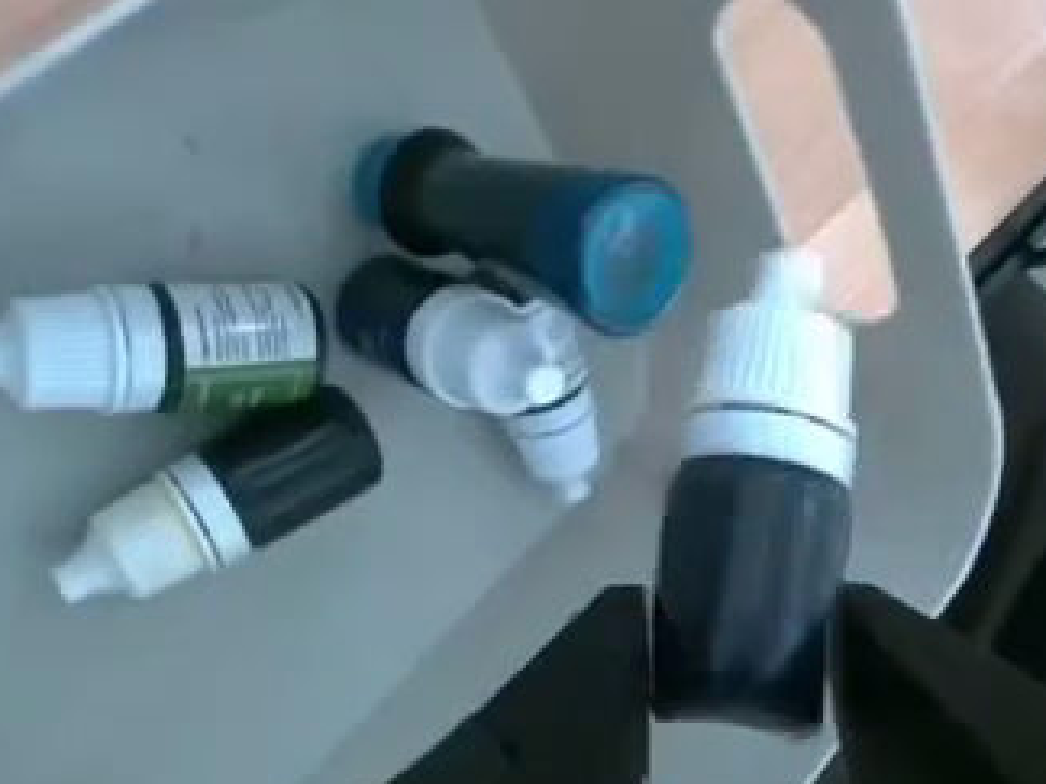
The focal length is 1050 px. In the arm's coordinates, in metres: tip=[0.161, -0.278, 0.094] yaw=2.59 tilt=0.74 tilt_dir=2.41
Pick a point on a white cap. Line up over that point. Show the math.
White cap: pixel (773, 372)
Going straight down, the gripper lands at: (734, 619)
Offset right in the image ≈ 0.009 m
Offset up in the image ≈ 0.024 m
Image right, in the arm's axes = (cos(yaw), sin(yaw)) = (cos(2.59), sin(2.59)) = (-0.852, 0.524)
Image up, in the arm's axes = (-sin(yaw), cos(yaw)) = (-0.524, -0.852)
Move = offset right × image right + offset up × image up = 0.009 × (-0.852, 0.524) + 0.024 × (-0.524, -0.852) = (-0.020, -0.016) m
Target = tip + move = (0.161, -0.278) + (-0.020, -0.016) = (0.141, -0.294) m
Length of the move = √((-0.020)² + (-0.016)²) = 0.026 m
Lined up before the move (within 0.02 m)? 0.026 ≥ 0.02, so no
